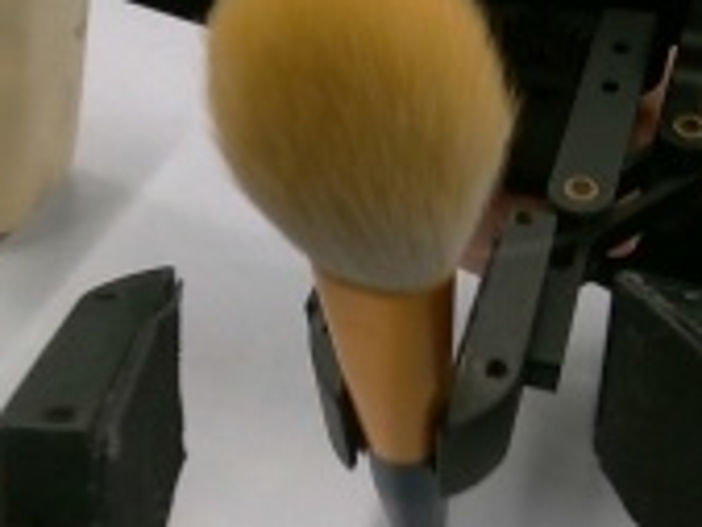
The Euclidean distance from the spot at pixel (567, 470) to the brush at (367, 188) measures 28 centimeters.
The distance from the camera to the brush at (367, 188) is 7 centimeters.
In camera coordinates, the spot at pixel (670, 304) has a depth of 9 centimeters.
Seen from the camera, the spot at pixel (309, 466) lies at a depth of 30 centimeters.
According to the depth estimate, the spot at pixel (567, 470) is 33 centimeters from the camera.
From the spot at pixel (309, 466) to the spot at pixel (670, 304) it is 22 centimeters.
